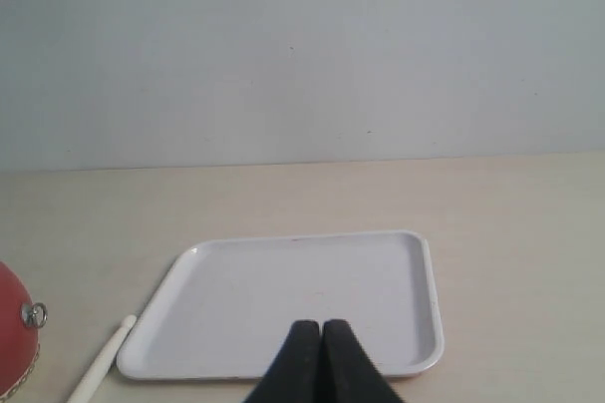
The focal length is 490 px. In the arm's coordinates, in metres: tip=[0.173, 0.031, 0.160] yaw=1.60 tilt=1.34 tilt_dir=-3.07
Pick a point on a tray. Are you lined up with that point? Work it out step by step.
Tray: pixel (217, 318)
Spot straight below the gripper: below the picture
Offset right in the picture: about -0.119 m
Offset up in the picture: about 0.235 m
Picture right, in the arm's axes = (cos(yaw), sin(yaw)) = (cos(1.60), sin(1.60)) = (-0.029, 1.000)
Picture up, in the arm's axes = (-sin(yaw), cos(yaw)) = (-1.000, -0.029)
Move = offset right * picture right + offset up * picture up = -0.119 * (-0.029, 1.000) + 0.235 * (-1.000, -0.029) = (-0.232, -0.126) m
Goal = tip + move = (0.173, 0.031) + (-0.232, -0.126) = (-0.059, -0.095) m
Length of the move = sqrt((-0.232)^2 + (-0.126)^2) = 0.264 m
Lined up (within 0.02 m)? 0.264 >= 0.02, so no
